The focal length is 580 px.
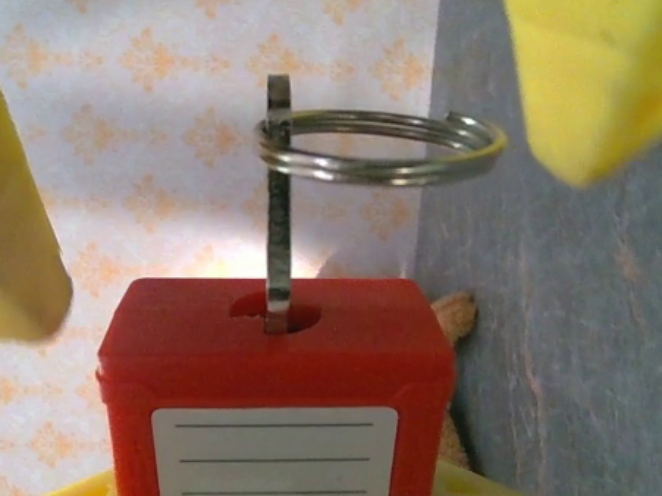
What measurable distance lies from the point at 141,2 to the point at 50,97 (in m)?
0.130

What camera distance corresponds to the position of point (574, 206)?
1.097 ft

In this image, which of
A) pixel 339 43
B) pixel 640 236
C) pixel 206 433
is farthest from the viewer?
pixel 339 43

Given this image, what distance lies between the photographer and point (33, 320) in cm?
7.1

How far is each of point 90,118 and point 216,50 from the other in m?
0.143

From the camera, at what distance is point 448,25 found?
1.817 ft

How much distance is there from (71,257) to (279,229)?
0.593 meters

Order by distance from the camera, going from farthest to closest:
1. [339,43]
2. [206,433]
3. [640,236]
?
[339,43] > [640,236] > [206,433]

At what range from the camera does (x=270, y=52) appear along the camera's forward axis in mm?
576

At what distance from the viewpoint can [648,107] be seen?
0.228ft

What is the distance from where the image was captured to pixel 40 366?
0.610 m

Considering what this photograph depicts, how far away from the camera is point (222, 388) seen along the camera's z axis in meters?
0.059

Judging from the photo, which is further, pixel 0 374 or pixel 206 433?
pixel 0 374

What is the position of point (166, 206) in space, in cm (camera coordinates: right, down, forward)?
(-17.2, -4.4, 59.4)

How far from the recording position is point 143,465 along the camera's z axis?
6.1 cm

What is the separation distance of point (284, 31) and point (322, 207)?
7.00 inches

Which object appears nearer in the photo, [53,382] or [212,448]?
[212,448]

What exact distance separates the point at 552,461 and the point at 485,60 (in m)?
0.297

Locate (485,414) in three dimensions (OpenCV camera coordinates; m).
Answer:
(0.114, 0.125, 0.438)

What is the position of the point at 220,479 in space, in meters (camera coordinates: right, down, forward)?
(-0.012, 0.026, 0.063)

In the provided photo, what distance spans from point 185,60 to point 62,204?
0.639 feet

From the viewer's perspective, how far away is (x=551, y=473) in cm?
34.4
